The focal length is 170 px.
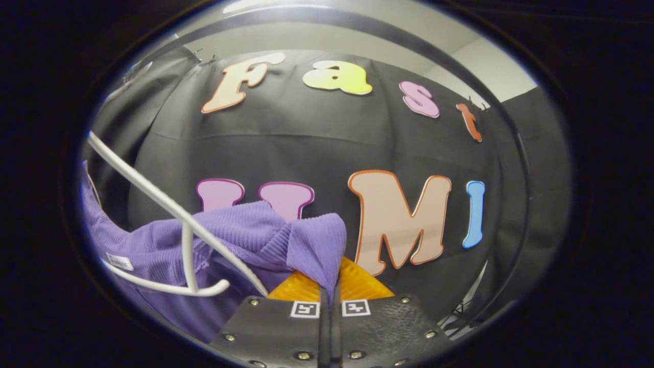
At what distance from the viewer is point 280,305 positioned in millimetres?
61

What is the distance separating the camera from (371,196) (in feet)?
1.169

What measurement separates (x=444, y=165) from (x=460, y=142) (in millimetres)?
226

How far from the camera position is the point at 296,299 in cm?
7.4

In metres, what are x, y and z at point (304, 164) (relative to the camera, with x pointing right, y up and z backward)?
(-0.052, 0.059, -0.357)

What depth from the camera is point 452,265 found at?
37.5 centimetres

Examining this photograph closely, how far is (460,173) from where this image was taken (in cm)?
43.8

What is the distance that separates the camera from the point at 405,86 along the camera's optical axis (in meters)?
0.513

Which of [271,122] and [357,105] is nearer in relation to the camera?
[271,122]

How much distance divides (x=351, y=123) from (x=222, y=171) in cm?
35.5

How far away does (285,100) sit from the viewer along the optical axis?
1.270 ft

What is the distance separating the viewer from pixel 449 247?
0.384 m

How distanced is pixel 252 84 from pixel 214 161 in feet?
1.014

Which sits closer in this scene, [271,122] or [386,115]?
[271,122]

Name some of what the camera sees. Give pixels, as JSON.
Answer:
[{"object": "white hanger", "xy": [171, 205]}]

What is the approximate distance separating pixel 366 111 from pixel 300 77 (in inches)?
10.40

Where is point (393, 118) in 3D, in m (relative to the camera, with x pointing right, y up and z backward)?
(0.202, 0.244, -0.433)

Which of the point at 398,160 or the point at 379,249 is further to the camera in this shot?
the point at 398,160
